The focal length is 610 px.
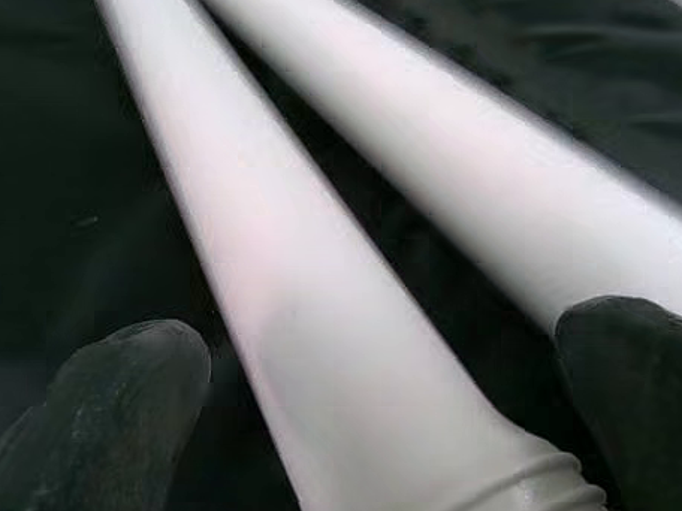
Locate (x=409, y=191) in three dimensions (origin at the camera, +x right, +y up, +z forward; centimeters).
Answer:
(2.0, 1.9, 18.2)

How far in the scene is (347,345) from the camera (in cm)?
12.0

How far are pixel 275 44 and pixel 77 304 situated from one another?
0.128 metres

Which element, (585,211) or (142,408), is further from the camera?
(585,211)

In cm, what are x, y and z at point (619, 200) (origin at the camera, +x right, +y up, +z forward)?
(6.8, 1.3, 14.8)

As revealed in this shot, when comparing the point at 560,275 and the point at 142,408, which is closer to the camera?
the point at 142,408

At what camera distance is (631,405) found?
8.0 cm

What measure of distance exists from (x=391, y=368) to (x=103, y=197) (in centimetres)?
10.4

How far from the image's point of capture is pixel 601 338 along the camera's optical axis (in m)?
0.089

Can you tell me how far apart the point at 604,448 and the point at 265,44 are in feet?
0.633

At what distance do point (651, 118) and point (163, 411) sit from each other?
184 millimetres

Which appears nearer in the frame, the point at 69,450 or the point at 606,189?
the point at 69,450

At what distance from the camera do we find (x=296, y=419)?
114 millimetres

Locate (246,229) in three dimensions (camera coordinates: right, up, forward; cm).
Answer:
(-2.3, 0.6, 14.7)

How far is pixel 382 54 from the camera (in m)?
0.197

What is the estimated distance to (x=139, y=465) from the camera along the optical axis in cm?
7.2

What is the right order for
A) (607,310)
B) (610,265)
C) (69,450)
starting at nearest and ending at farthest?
(69,450) < (607,310) < (610,265)

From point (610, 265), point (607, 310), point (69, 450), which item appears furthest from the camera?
point (610, 265)

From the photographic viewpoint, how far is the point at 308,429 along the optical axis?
0.111 meters

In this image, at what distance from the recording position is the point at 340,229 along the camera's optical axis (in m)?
0.148

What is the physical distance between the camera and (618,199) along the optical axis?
147 millimetres

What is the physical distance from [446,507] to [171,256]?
101 mm

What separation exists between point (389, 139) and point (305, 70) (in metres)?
0.051
